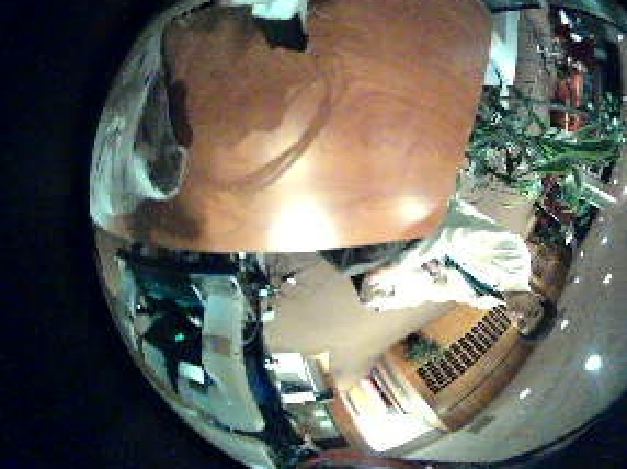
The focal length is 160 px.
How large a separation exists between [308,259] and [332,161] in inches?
47.85

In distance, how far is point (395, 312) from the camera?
7.761 ft

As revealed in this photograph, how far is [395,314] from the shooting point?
2420 millimetres

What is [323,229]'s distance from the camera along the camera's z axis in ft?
0.93

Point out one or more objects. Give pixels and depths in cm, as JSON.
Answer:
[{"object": "bare tabletop", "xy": [338, 99], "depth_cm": 16.8}]

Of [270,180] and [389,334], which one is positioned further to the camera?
[389,334]

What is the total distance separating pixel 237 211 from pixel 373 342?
3714 mm

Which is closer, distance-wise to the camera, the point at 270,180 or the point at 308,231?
the point at 270,180

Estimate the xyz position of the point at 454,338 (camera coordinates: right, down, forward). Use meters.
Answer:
(3.139, 2.978, 2.878)

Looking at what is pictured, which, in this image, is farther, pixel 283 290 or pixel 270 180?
pixel 283 290

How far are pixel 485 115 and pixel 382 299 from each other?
89.5 centimetres

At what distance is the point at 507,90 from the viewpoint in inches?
11.96

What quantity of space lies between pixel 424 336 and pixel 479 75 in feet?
16.03

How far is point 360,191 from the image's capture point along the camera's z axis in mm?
250

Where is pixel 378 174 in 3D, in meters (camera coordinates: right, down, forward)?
(0.097, -0.094, 0.233)

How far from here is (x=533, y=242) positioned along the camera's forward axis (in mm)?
2208

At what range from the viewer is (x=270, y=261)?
48.58 inches

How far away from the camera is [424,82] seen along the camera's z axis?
14.0cm
